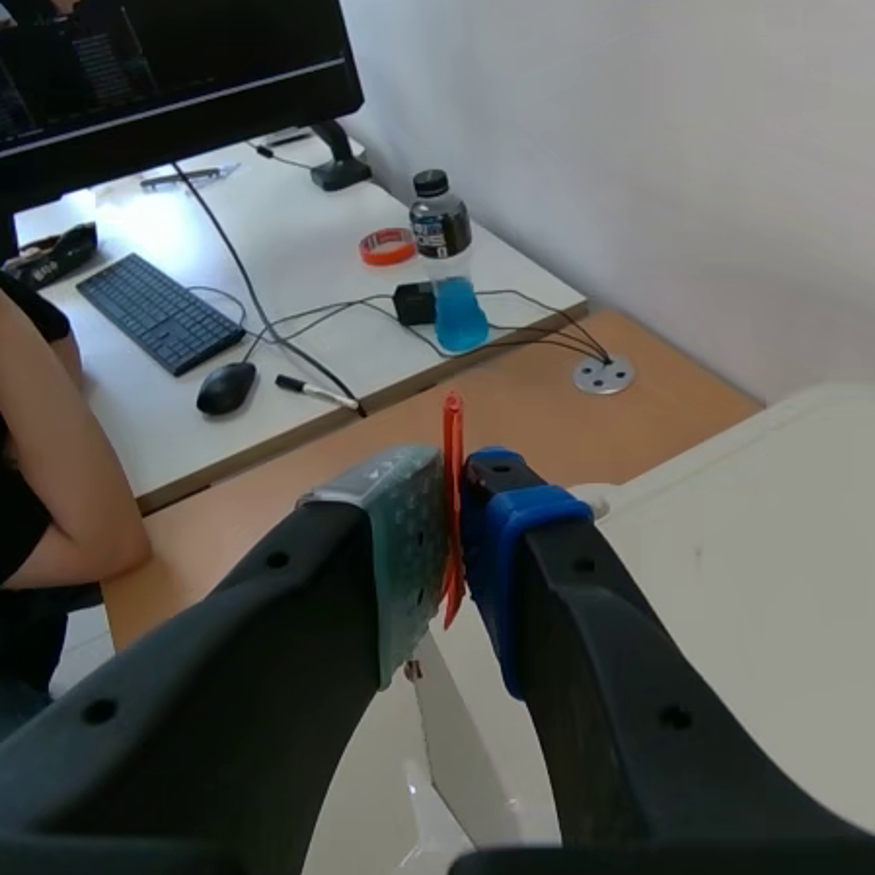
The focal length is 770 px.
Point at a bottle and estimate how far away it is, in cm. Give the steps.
Location: (441, 217)
Opposite edges: (428, 170), (469, 348)
Size in pixels = √((469 − 428)² + (348 − 170)²) = 183 px
Actual size ≈ 22.7 cm
Distance = focal length × actual size / size in pixels = 770 × 22.7 / 183 = 95.5 cm
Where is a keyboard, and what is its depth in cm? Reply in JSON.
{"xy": [168, 320], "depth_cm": 111.3}
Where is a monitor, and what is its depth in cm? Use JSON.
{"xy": [59, 92], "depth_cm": 105.4}
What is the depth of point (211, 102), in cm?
114.3
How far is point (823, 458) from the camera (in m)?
0.479
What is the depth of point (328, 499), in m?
0.102
